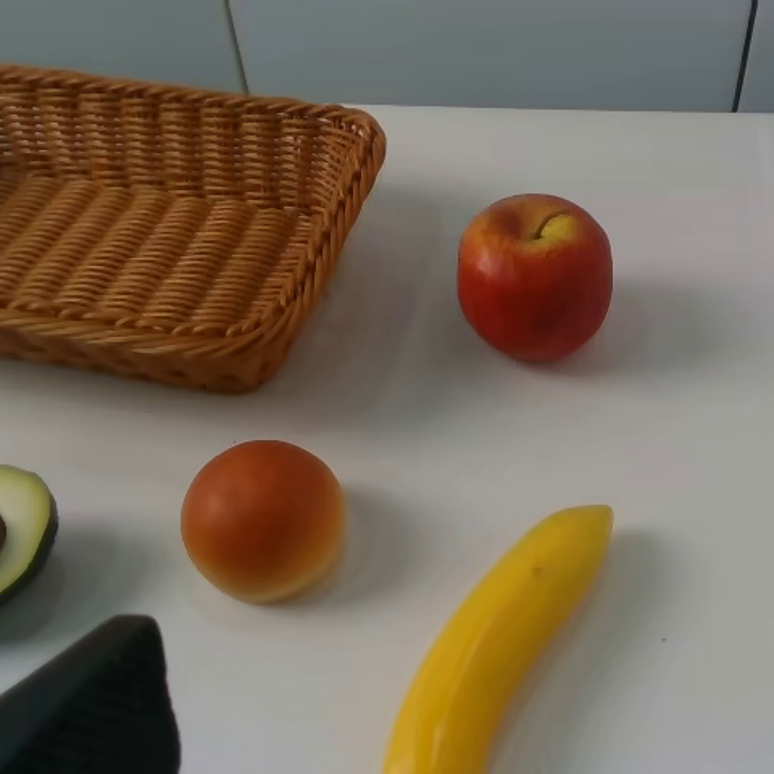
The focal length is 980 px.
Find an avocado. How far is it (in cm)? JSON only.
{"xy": [26, 500], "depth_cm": 41.2}
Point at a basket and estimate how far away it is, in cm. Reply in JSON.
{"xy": [178, 218], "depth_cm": 57.4}
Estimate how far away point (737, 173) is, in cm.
62.7
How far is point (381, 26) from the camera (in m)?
0.74
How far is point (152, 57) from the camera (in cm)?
77.9
